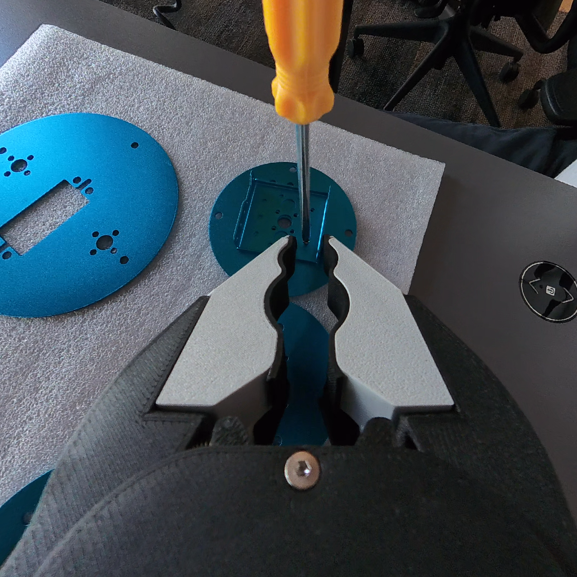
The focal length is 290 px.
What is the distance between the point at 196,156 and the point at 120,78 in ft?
0.257

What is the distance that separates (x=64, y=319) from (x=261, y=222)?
106 mm

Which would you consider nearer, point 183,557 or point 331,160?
point 183,557

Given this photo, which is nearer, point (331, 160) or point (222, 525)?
point (222, 525)

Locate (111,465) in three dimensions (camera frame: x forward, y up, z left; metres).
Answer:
(0.060, -0.032, 0.032)

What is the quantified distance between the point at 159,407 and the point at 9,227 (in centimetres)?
16.0

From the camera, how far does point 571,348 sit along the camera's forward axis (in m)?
0.146

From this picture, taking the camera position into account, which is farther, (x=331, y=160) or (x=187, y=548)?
(x=331, y=160)

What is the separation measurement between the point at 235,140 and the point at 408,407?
171 millimetres

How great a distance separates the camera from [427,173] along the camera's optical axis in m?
0.166

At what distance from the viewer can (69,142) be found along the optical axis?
173mm

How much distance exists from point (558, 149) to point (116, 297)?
46.1 cm

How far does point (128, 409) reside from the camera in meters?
0.069

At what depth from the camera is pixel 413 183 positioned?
166 mm

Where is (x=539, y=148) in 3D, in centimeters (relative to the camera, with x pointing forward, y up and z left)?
(30.4, 16.4, -29.2)

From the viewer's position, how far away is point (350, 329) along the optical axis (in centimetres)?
8.2

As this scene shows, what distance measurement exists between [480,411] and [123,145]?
0.207 m

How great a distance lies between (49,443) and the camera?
0.459 ft

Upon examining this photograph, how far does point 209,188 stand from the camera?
6.60 inches

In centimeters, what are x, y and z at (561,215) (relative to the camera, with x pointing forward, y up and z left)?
(16.3, 4.5, -16.8)

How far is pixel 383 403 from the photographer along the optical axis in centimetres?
6.5
